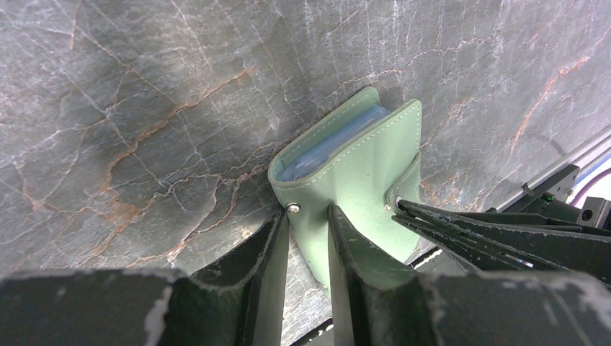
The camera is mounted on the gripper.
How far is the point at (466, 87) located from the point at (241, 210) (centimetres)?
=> approx. 15.9 cm
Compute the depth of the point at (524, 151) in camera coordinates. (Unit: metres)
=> approx. 0.290 m
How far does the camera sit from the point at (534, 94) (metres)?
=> approx. 0.254 m
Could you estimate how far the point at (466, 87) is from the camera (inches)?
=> approx. 7.7 in
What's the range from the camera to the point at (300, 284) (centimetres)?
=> approx. 18.1 cm
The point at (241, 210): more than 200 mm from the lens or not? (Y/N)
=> N
